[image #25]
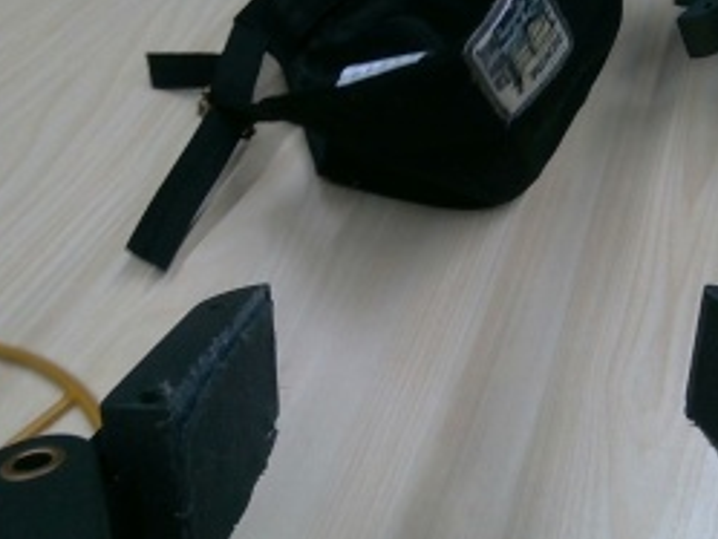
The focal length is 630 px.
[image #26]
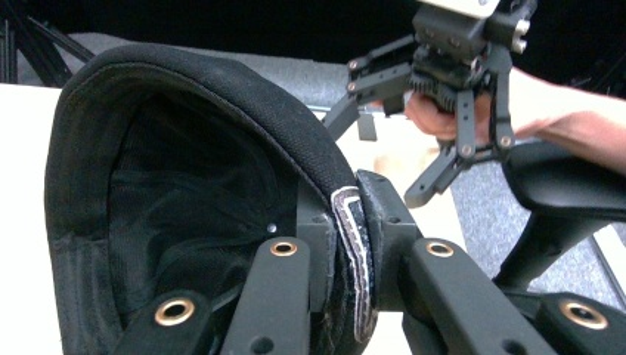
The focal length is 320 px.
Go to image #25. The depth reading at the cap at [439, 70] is 17.6 centimetres.
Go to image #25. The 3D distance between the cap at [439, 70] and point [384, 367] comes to 10.3 centimetres.
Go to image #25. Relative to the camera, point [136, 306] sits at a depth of 24.7 centimetres.
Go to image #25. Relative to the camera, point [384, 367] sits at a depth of 22.3 centimetres.
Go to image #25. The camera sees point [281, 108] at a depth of 23.2 centimetres.
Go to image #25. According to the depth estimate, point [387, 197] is 27.3 centimetres from the camera.
